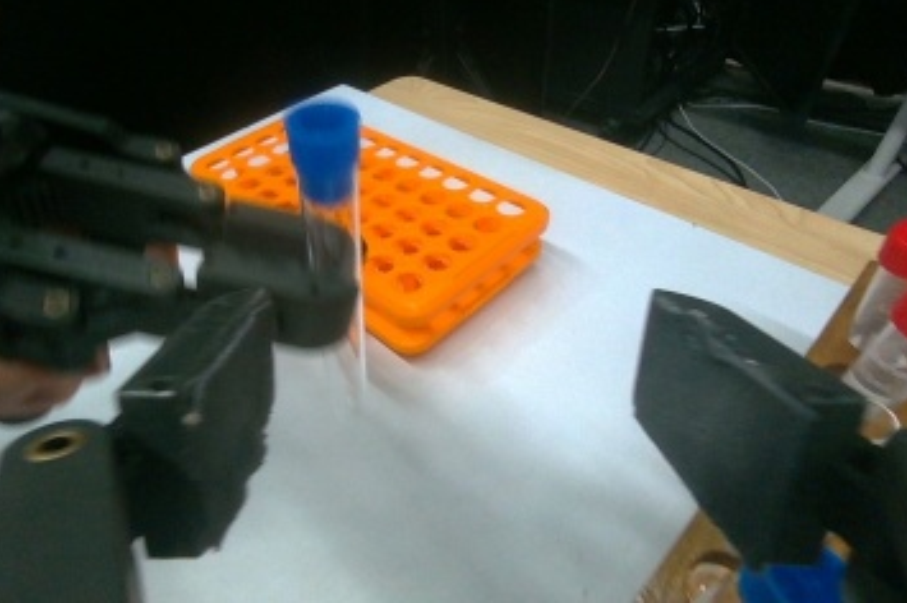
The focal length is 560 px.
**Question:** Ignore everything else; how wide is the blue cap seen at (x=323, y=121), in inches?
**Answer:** 0.6 in.

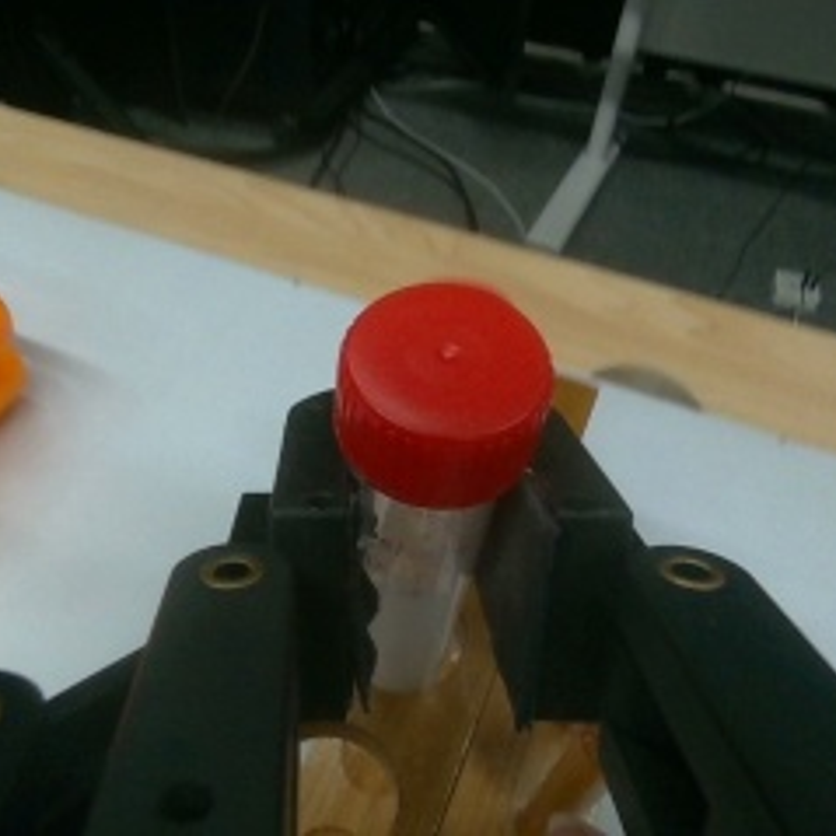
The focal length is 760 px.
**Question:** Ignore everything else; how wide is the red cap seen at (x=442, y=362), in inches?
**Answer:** 0.8 in.

